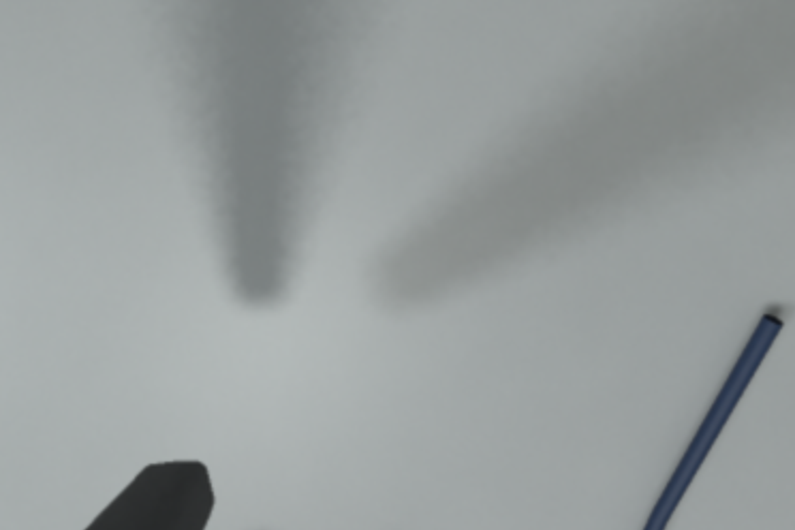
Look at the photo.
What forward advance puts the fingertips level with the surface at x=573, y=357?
Close to 3.2 cm.
